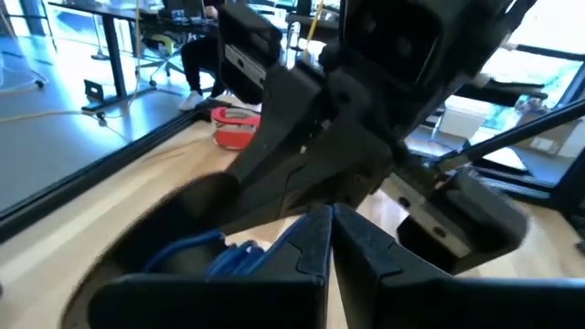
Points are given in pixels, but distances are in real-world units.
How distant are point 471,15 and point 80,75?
4216 mm

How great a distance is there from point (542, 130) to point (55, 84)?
13.403 feet

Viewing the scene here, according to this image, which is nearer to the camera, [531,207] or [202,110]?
[531,207]

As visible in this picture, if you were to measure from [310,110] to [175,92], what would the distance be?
3.591m

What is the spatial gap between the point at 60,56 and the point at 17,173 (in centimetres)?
261.9

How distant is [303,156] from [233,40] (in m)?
0.086

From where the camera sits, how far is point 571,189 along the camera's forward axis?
0.512 meters

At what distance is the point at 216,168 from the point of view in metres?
0.530

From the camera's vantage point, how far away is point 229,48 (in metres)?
0.178

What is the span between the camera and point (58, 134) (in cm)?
227.6

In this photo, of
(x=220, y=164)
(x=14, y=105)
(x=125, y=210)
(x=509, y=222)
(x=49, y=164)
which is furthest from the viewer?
(x=14, y=105)

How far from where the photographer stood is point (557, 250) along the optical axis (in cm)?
46.1

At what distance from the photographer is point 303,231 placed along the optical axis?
78 mm

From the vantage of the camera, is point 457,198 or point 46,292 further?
point 46,292

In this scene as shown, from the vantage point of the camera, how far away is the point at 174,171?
1.649 feet

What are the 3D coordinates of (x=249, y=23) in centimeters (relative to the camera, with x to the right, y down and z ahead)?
(-2.6, -8.1, 16.5)

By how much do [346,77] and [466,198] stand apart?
8.0cm

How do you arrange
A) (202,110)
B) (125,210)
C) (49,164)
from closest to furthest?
(125,210) → (202,110) → (49,164)

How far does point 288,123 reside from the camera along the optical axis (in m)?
0.147

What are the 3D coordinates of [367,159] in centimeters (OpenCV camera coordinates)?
(3.4, -0.4, 14.0)

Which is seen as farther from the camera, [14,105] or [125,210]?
[14,105]

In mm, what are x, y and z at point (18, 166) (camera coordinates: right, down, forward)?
(-1762, -8, 1865)

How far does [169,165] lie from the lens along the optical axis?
51.8 centimetres
